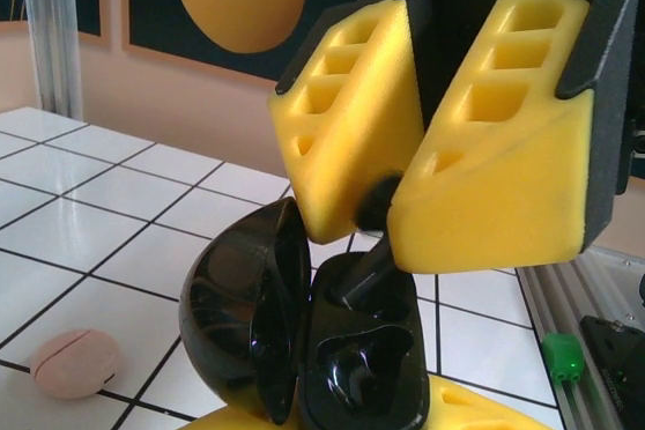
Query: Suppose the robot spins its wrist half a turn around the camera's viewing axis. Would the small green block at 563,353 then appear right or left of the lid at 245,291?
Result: left
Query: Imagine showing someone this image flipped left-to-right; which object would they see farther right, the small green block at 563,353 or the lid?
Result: the lid
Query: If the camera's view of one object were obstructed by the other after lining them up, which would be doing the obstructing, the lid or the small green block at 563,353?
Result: the lid
